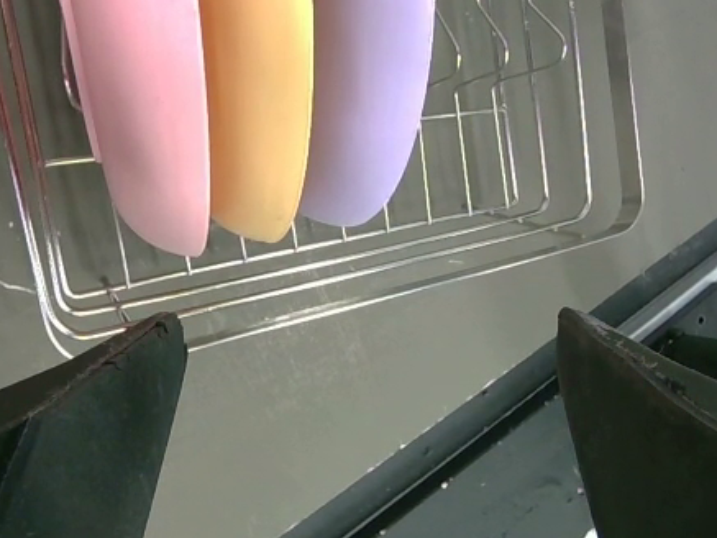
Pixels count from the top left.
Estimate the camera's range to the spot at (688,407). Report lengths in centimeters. 8.9cm
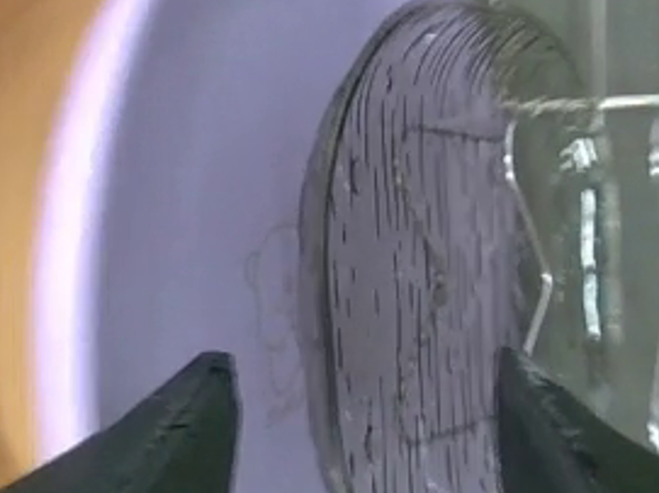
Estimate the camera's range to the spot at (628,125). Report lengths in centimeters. 29.8cm
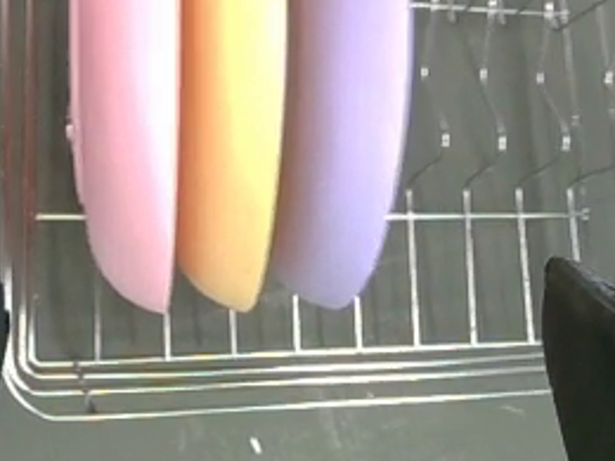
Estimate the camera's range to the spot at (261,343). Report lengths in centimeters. 44.3cm
